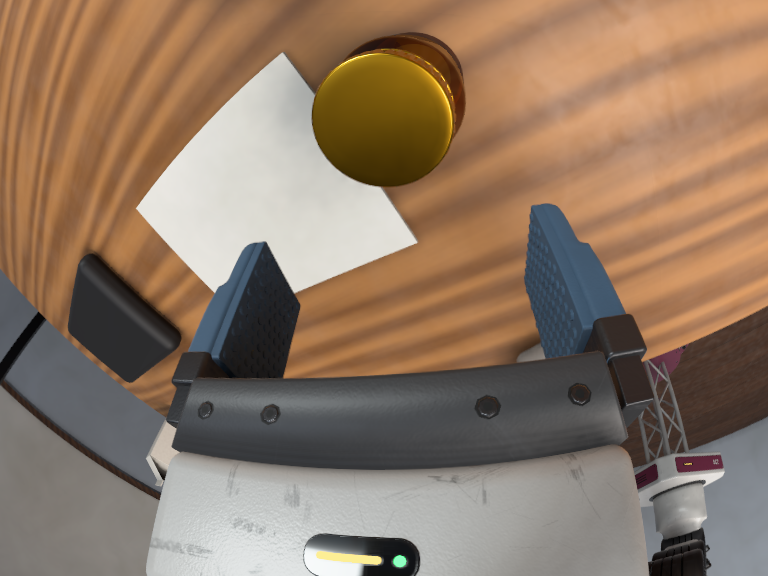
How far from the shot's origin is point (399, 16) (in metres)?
0.153

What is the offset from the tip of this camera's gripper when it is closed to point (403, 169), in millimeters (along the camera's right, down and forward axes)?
(0, -30, -17)

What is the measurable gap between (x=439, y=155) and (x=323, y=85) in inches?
1.73

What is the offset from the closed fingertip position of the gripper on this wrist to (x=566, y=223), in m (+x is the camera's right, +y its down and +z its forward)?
(0.051, -0.010, -0.032)

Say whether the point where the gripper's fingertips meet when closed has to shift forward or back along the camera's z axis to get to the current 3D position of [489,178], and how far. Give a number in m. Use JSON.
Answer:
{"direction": "forward", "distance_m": 0.081}

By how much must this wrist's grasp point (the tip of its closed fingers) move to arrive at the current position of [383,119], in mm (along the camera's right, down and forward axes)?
(-7, -43, -28)

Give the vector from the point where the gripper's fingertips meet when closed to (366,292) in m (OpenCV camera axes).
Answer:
(-0.021, 0.014, 0.171)

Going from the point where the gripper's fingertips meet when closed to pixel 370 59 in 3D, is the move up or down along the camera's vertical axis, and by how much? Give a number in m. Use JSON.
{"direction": "up", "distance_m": 0.058}

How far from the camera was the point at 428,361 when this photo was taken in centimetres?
35.3

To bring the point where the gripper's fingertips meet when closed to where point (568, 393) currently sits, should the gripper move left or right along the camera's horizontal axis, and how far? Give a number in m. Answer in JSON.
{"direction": "right", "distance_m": 0.028}

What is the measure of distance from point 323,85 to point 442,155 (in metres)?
0.045

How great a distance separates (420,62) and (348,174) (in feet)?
0.152

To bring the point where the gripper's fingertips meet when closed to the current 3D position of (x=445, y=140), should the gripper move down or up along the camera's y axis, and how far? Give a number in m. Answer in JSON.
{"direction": "up", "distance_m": 0.037}

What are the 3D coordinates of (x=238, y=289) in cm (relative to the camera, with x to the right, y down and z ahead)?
(-4.8, 0.0, 10.9)

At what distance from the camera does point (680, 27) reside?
0.110m

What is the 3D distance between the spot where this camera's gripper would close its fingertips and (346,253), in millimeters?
147

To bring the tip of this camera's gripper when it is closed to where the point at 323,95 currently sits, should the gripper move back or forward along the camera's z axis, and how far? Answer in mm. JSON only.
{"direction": "back", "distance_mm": 31}

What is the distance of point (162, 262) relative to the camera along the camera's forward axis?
13.01 inches

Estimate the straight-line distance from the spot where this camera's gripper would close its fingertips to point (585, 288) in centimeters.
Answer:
6.9

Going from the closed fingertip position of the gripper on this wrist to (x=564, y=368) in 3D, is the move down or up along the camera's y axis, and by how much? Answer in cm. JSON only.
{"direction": "down", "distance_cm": 2.6}
